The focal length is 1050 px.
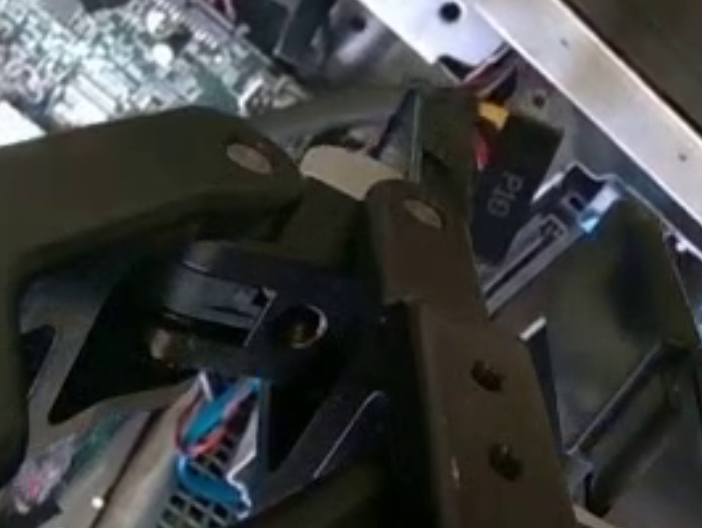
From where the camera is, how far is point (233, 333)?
0.347 ft

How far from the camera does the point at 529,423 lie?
0.086 metres

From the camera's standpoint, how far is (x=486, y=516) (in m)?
0.074

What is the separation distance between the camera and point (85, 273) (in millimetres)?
92

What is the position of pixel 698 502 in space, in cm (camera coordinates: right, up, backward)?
(3.4, -2.4, -10.1)

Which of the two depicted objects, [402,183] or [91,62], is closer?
[402,183]

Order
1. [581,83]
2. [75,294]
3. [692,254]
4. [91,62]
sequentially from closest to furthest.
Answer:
[75,294]
[581,83]
[692,254]
[91,62]

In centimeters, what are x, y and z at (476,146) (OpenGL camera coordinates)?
(1.7, 1.6, -14.0)

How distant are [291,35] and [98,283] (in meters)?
0.165

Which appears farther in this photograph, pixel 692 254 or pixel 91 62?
pixel 91 62

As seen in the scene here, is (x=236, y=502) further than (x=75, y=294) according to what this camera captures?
Yes

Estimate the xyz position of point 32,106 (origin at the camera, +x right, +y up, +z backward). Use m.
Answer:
(-0.103, 0.052, -0.357)

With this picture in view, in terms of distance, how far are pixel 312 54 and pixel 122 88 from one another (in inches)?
2.52

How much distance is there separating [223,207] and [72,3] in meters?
0.257

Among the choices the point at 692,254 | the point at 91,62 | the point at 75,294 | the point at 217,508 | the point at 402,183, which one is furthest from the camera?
the point at 91,62

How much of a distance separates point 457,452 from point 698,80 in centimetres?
10.5

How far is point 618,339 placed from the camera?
128 millimetres

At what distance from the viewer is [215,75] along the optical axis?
1.115 ft

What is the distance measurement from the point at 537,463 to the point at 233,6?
265 millimetres

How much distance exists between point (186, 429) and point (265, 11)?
0.422ft

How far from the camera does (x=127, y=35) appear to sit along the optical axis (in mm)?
338

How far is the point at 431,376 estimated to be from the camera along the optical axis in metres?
0.086

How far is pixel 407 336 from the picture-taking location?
93 millimetres
